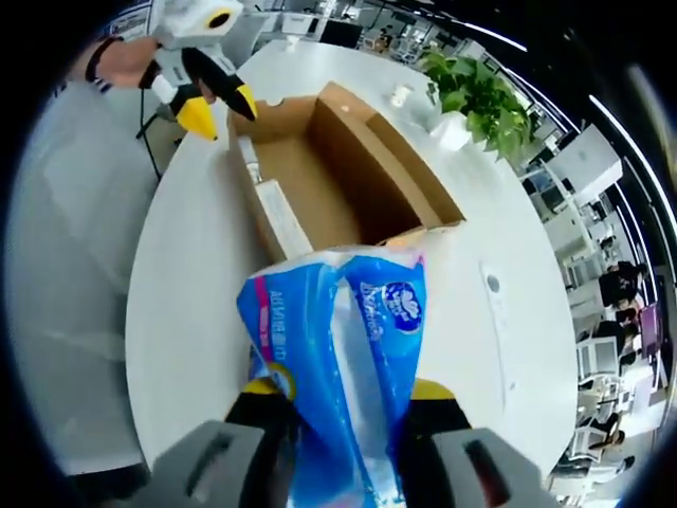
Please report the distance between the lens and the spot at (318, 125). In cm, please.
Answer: Approx. 31.9 cm
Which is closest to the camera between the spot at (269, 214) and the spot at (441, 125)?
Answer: The spot at (269, 214)
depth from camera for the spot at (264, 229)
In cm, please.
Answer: Approx. 22.8 cm
